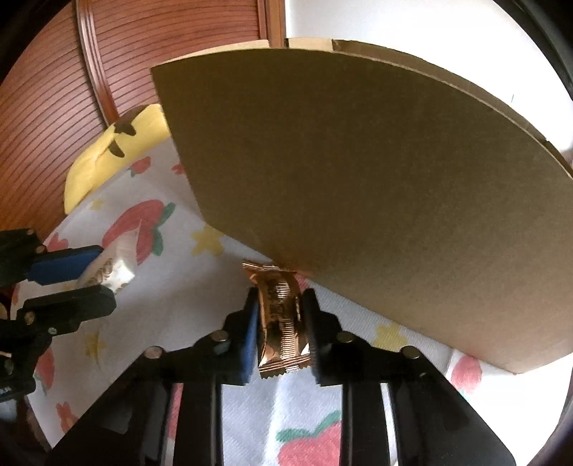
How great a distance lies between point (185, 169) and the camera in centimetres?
11.9

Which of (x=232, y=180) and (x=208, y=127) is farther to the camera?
(x=232, y=180)

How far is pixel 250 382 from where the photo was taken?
3.91 inches

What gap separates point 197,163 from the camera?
104 mm

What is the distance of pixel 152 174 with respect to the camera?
0.699ft

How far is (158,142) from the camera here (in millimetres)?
387

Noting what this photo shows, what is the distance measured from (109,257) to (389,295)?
0.450 feet

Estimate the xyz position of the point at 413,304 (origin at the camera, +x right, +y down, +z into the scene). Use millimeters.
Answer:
(65, 33, 89)

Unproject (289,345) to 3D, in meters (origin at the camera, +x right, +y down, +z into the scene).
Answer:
(0.005, 0.052, 0.099)

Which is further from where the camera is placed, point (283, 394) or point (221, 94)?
point (283, 394)

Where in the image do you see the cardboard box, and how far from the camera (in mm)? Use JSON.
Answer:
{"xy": [358, 186], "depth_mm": 62}

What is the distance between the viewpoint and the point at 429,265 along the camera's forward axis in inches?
2.60

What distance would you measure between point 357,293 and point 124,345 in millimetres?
152

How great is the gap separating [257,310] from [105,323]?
0.392ft

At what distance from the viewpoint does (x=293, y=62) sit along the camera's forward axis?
4.1cm

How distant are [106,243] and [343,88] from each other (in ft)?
0.697

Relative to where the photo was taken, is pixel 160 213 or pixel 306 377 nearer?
pixel 306 377

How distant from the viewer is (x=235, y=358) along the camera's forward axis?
0.228ft
